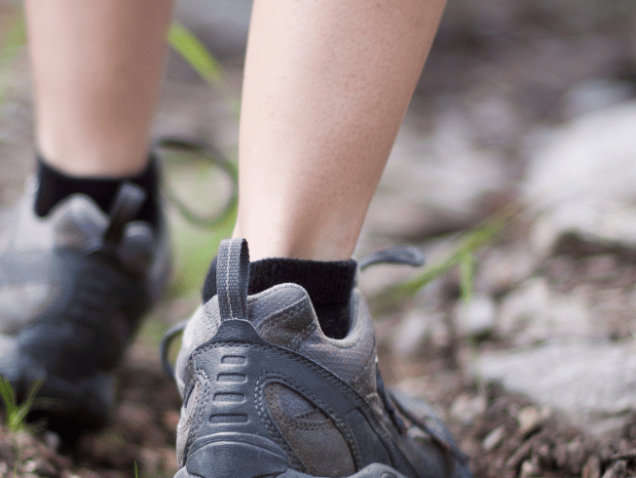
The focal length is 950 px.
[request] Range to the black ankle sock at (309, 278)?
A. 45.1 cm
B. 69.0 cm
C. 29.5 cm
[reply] A
